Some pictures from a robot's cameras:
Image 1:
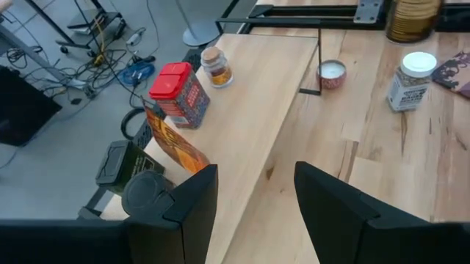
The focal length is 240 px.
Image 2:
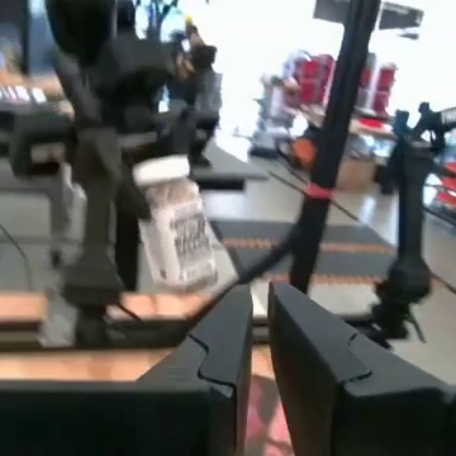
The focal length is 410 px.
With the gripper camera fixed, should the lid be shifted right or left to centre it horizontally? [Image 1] Left
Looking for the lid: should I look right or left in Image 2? Left
